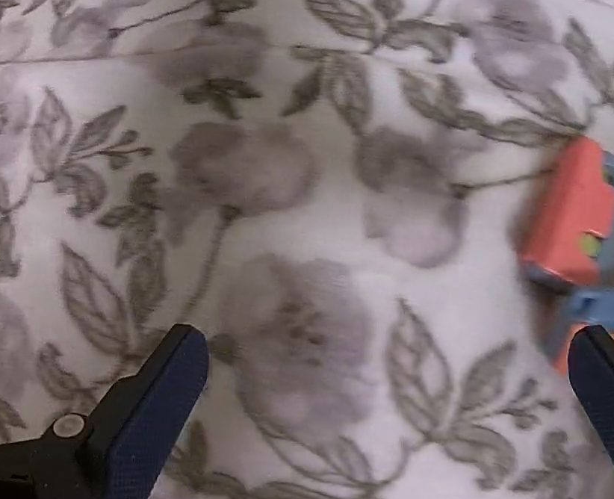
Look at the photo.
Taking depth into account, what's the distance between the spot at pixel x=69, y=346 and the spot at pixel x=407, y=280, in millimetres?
154
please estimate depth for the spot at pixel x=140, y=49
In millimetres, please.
222
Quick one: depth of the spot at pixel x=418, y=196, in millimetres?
195
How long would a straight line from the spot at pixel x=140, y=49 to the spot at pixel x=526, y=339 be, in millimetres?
240
